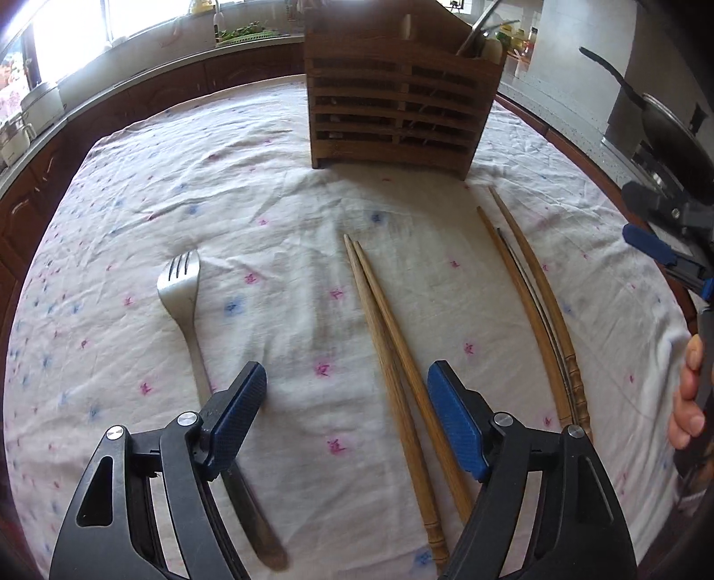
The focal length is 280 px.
Input: The point at (160, 277) and the point at (192, 172): which one is nearer to the camera?
Output: The point at (160, 277) is closer.
Input: Measure the straight-line distance from the point at (192, 172) to the point at (512, 324).
Output: Roughly 28.3 centimeters.
Input: am i right that the point at (134, 348) is further from camera than the point at (478, 250)
(Y/N)
Output: N
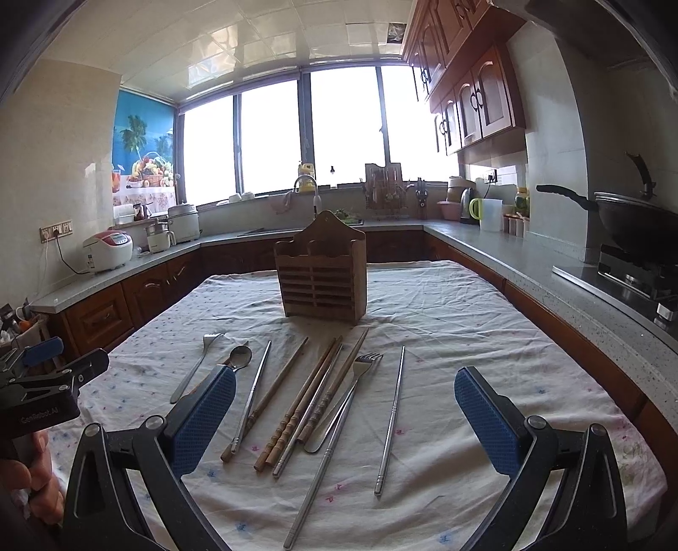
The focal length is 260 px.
Input: The point at (251, 123) and the point at (550, 173): which one is nearer to the camera?
Output: The point at (550, 173) is closer.
Input: Measure the straight-line distance from the point at (251, 123) to the point at (187, 115).
Output: Roughly 82.4 centimeters.
Input: am i right that the point at (337, 382) is further from camera than the point at (136, 293)
(Y/N)
Output: N
